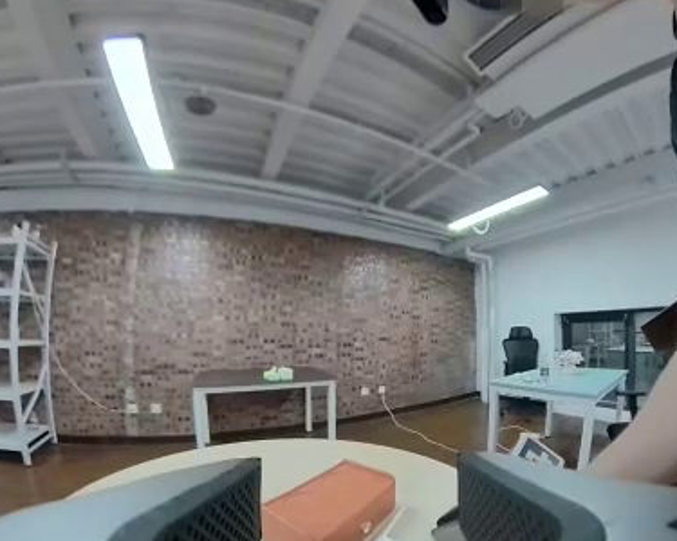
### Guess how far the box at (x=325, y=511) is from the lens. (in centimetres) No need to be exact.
34 cm

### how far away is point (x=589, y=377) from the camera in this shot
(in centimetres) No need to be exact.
150 cm

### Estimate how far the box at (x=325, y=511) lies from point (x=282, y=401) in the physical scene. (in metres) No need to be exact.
2.71 m

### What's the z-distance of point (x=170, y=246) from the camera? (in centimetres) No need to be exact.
263 cm

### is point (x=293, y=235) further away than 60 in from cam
Yes

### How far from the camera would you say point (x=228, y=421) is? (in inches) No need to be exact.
98 in

